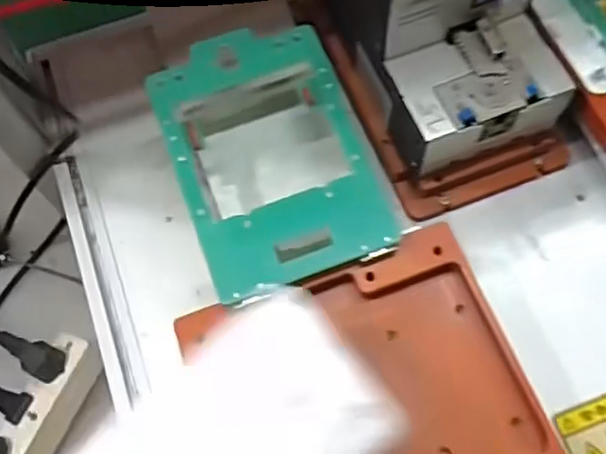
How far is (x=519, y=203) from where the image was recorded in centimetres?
52.2

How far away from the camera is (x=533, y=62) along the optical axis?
47.7 cm

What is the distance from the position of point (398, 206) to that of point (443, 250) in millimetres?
95

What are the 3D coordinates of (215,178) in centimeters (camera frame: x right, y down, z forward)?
(-6.9, -3.8, 51.1)

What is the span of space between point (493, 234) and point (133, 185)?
0.295m

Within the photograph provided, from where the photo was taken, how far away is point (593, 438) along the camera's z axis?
44.9cm

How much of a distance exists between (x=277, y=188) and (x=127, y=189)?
12.7 centimetres

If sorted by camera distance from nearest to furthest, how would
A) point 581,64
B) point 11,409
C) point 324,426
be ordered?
point 324,426 < point 581,64 < point 11,409

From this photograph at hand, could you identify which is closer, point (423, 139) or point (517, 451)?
point (517, 451)

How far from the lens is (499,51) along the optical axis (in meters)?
0.471

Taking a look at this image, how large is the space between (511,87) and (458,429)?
0.796 ft

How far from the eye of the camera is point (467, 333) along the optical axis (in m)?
0.433

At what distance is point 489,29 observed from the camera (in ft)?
1.548

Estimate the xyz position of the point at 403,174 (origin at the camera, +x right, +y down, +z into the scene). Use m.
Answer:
(0.080, -0.042, 0.513)

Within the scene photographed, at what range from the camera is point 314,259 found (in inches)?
17.06

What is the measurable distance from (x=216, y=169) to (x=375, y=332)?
182mm

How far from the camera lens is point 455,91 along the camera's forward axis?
0.472 m

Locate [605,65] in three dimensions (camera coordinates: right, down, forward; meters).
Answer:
(0.228, -0.122, 0.488)

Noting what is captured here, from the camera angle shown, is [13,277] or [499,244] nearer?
[499,244]

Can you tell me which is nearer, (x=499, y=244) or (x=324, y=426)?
(x=324, y=426)

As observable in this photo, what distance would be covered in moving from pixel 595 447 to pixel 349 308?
0.196m

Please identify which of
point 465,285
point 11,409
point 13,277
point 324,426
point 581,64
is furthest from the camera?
point 13,277

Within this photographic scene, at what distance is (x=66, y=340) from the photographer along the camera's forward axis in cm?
60.5
